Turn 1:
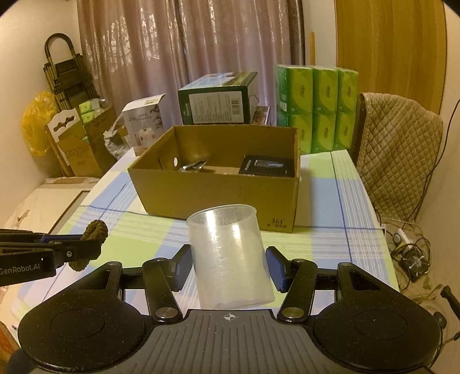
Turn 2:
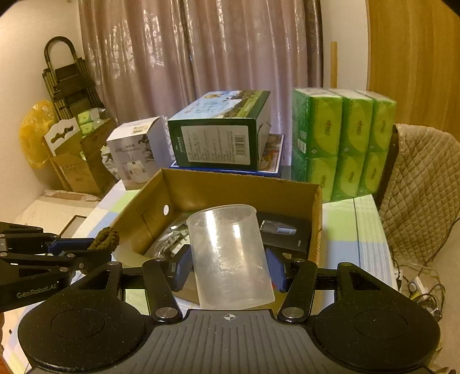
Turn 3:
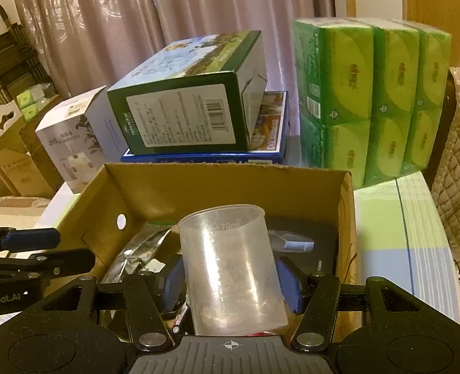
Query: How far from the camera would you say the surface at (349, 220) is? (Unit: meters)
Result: 0.232 metres
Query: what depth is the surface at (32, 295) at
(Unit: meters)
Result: 0.108 metres
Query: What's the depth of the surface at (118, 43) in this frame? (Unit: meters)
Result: 1.281 metres
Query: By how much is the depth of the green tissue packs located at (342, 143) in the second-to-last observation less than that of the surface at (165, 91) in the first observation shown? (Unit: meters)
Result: 1.145 metres
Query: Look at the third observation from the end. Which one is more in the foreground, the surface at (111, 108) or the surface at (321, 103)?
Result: The surface at (321, 103)
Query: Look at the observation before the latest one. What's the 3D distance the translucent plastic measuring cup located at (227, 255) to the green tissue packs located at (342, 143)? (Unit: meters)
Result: 0.405 metres
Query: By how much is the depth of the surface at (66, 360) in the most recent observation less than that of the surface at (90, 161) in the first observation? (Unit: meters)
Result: 1.116 metres
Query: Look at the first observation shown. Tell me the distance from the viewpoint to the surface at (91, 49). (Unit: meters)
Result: 1.328 metres
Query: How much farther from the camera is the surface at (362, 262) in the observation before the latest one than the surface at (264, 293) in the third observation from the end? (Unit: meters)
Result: 0.244 metres
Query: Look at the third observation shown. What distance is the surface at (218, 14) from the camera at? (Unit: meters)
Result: 1.127 metres
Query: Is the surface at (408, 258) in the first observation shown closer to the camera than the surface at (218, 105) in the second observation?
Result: No
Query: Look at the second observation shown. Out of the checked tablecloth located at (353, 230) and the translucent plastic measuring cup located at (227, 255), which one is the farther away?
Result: The checked tablecloth
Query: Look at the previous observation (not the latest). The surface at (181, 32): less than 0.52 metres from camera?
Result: No
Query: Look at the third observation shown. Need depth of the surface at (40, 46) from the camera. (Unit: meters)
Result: 1.338 metres
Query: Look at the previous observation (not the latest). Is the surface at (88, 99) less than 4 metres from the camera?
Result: Yes
